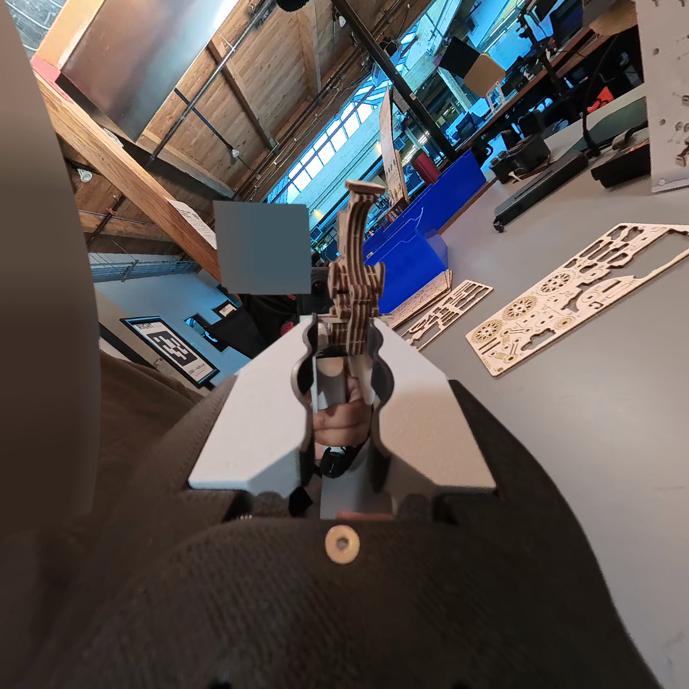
Quick one: depth of the spot at pixel (265, 93)? (Unit: cm)
It's about 452.6cm away.
At what distance from the camera does the spot at pixel (648, 216) appear? (Unit: cm)
Looks like 24.7cm.
The spot at pixel (225, 496) — depth? (Unit: cm)
The spot at pixel (225, 496) sits about 6.1cm away.
i need the depth for the spot at pixel (500, 321)
(Unit: cm)
Estimated at 29.5cm.
Ranking the spot at pixel (507, 302) and the spot at pixel (371, 300) by distance from the camera, which comes out farther?
Probably the spot at pixel (507, 302).
So how far is the spot at pixel (225, 496) from the spot at pixel (265, 93)? (Unit: cm)
609.2cm or so.
